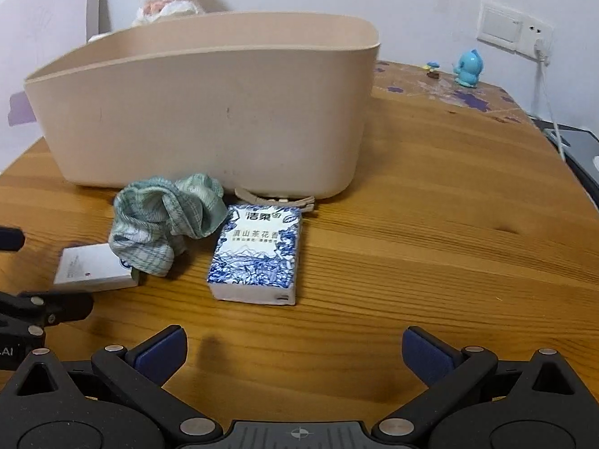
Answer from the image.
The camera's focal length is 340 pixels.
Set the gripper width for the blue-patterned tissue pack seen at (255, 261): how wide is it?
roughly 4.9 centimetres
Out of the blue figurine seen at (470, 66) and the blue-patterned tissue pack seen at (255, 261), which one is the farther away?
The blue figurine is the more distant one.
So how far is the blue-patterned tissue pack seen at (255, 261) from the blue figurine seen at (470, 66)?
Roughly 55.5 centimetres in a straight line.
